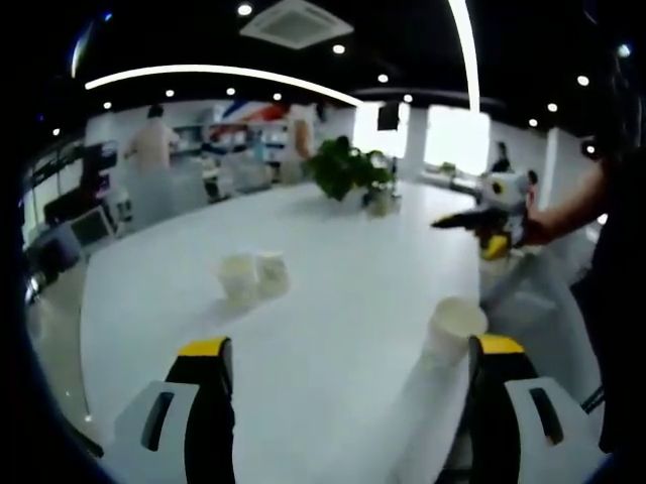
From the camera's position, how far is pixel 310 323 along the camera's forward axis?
0.343 meters

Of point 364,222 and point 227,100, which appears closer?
point 364,222

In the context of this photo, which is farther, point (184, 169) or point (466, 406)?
point (184, 169)

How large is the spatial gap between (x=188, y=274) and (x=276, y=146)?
561.7 cm

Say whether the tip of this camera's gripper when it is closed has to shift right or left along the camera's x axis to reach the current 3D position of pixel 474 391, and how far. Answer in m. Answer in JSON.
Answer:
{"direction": "right", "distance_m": 0.059}

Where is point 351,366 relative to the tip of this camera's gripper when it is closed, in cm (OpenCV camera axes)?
(1.2, 11.7, 14.7)

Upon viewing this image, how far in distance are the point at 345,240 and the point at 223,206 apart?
0.717 meters

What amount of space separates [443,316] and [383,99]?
5.896 meters

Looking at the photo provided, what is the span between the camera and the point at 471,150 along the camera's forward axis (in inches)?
158.81

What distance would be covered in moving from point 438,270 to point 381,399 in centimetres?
37.9

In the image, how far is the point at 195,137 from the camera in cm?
337.5

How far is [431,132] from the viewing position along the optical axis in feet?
14.389

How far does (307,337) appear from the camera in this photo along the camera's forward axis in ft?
1.035

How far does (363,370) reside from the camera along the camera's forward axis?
26.5 cm

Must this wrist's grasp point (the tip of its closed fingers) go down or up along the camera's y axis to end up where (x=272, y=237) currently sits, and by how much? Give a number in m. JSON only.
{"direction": "up", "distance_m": 0.083}

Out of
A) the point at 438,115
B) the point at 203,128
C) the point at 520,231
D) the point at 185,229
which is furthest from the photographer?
the point at 438,115

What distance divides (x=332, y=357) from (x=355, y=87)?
557.0cm

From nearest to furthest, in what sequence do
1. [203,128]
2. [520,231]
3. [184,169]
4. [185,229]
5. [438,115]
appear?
[520,231], [185,229], [184,169], [203,128], [438,115]

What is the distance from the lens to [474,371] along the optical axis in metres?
0.075

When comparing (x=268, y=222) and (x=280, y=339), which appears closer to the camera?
(x=280, y=339)

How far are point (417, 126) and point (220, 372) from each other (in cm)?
569.8

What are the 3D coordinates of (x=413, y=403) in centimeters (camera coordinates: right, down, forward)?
(8.8, 20.1, 21.4)

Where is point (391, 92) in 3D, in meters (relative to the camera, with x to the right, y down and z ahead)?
(1.069, -3.612, 3.950)

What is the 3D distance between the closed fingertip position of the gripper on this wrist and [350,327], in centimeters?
23.2

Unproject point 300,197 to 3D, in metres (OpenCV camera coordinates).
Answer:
(-0.243, -0.277, 1.134)

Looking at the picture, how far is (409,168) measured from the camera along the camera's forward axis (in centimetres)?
497.8

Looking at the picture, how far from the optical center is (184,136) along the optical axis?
3.148 m
